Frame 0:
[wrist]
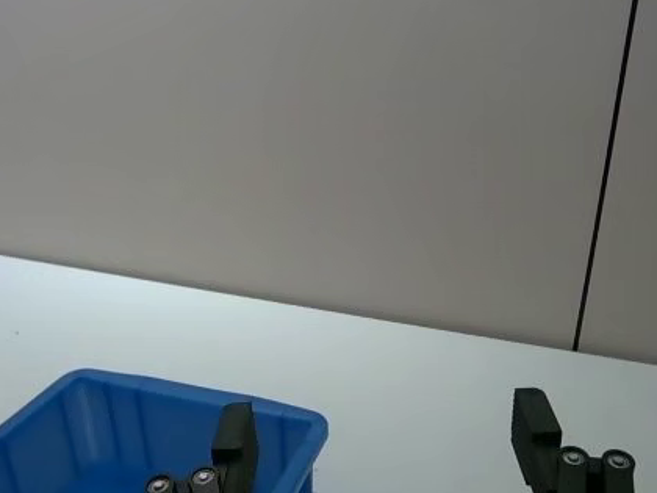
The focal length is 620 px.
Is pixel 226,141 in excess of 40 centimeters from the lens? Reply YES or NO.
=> YES
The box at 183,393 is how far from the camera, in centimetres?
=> It's about 38.0 centimeters away.
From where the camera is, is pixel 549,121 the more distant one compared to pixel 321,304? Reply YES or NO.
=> NO
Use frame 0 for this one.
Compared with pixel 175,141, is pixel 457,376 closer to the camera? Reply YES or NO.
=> YES
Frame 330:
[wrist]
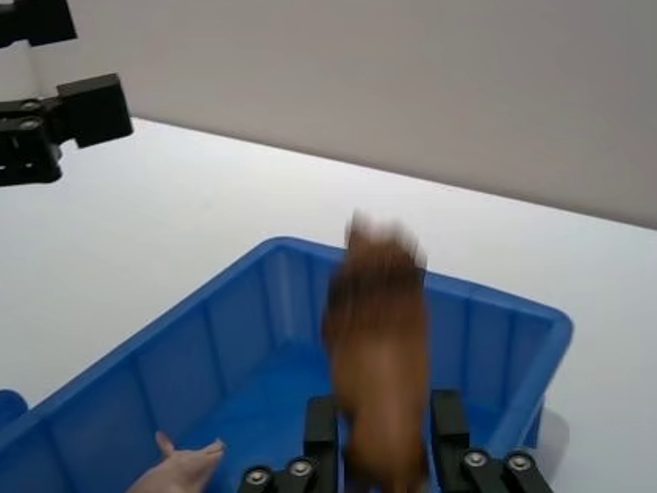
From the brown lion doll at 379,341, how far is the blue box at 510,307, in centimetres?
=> ~14.6 centimeters
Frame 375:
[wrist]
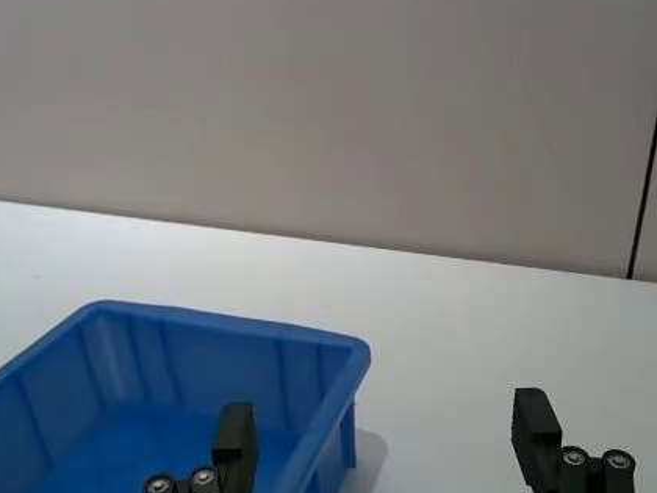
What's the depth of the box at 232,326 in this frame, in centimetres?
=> Roughly 34.3 centimeters from the viewpoint.
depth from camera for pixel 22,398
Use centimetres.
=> It's about 32.0 centimeters away.
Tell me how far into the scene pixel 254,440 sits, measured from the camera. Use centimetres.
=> Pixel 254,440 sits about 15.9 centimeters away.
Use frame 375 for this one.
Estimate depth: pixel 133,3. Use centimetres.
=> 54.6 centimeters from the camera.
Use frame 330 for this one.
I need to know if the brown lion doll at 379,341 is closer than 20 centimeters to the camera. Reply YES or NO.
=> YES
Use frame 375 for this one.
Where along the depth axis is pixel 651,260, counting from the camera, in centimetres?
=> 48.8 centimeters or so.
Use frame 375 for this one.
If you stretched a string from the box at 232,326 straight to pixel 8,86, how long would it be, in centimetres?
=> About 44.1 centimeters, straight-line.
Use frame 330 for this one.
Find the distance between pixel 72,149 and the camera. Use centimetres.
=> Estimated at 66.7 centimeters.
